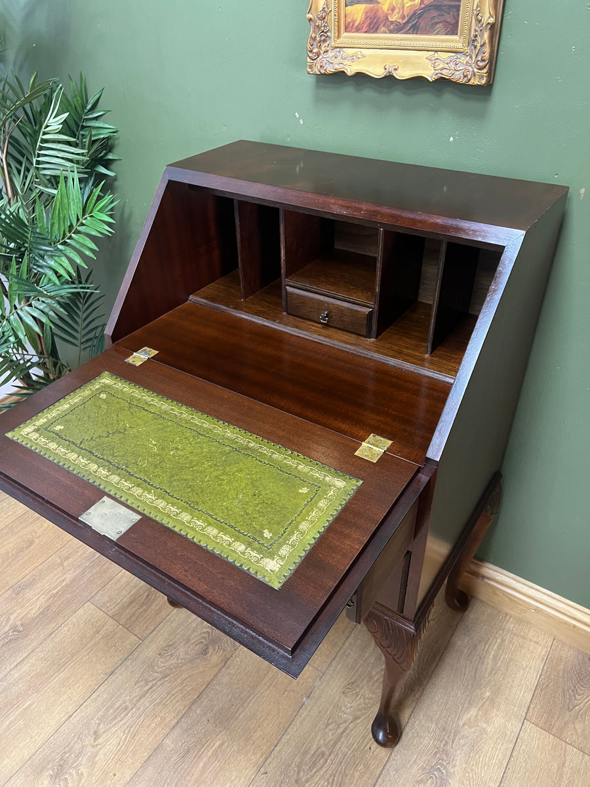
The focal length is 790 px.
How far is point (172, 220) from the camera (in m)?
1.498
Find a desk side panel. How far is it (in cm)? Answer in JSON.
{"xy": [487, 396], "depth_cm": 129.0}
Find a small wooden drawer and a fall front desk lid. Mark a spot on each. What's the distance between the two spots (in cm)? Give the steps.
Small wooden drawer: pixel (330, 311), depth ≈ 144.3 cm
Fall front desk lid: pixel (192, 472), depth ≈ 118.1 cm
Gap in the image plane ≈ 34.7 cm
Depth gap = 144.3 − 118.1 = 26.2 cm
Straight-line distance = √(gap in the image plane² + depth gap²) = √(34.7² + 26.2²) = 43.5 cm
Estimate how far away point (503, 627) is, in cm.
185.9
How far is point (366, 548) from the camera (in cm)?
107.9
